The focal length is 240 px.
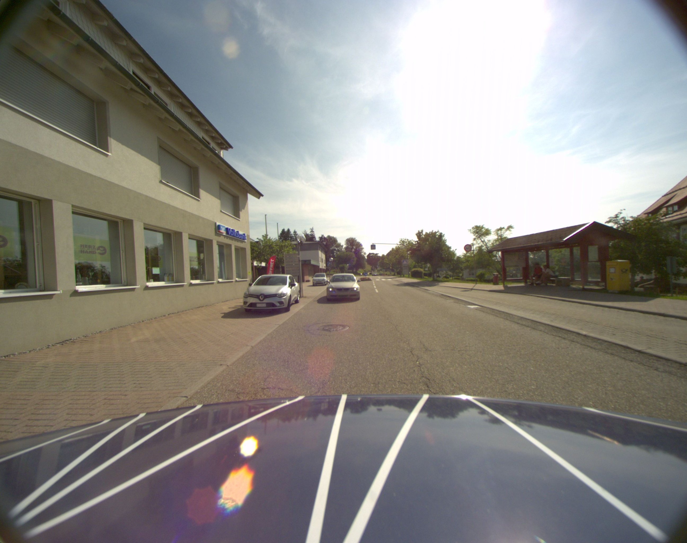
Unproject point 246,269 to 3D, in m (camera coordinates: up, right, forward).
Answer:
(0.29, -6.10, 15.03)

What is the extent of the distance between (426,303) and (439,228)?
1825cm

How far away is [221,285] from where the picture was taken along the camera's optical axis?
39.1ft

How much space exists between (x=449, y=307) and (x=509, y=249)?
8452 mm

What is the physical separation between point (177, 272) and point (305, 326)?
559 cm

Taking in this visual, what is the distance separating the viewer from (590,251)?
37.9ft

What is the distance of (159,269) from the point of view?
8736mm

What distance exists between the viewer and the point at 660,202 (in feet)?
113

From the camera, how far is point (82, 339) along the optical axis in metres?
5.61

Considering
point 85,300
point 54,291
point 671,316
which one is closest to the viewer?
point 54,291

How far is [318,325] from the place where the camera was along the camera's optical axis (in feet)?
24.5

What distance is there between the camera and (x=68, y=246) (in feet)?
17.7

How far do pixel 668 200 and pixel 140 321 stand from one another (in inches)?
2315

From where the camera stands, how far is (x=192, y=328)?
23.7ft

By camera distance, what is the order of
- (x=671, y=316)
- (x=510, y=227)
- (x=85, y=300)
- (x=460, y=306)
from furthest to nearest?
(x=510, y=227) → (x=460, y=306) → (x=671, y=316) → (x=85, y=300)

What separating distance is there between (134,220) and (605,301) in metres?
15.8

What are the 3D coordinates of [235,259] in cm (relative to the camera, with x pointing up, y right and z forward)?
(89, -669, 1474)

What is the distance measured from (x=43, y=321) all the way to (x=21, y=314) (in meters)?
0.37

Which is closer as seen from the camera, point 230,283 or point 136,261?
point 136,261

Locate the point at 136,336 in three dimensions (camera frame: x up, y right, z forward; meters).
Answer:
(-1.62, -5.42, 6.27)

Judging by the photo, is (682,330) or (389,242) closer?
(682,330)

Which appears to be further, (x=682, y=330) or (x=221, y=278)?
(x=221, y=278)

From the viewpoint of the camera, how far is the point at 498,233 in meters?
65.3
